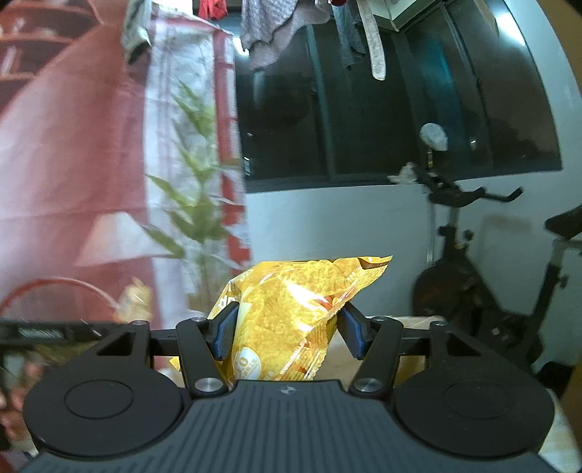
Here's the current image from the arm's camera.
How far from the camera would you say the puffy yellow chip bag near (291, 313) is in m? Number only.
0.111
Please report the distance between the lens and the exercise bike near (472, 284). [m] Number only.
0.999
Would you say the spot at pixel (119, 220) sits under 0.34 metres away from the camera?
no
What is the true 3D distance from the exercise bike near (472, 284) to the puffy yellow chip bag near (291, 313) in m? Number only.
1.219
please estimate depth for the spot at pixel (85, 295)
[m] Number only.
0.491
How far is the spot at pixel (475, 222) from me, looking through this camera in m? Number only.
1.201
In the actual world, the spot at pixel (119, 220) is how far from the spot at pixel (245, 61) in m? Number only.
1.172
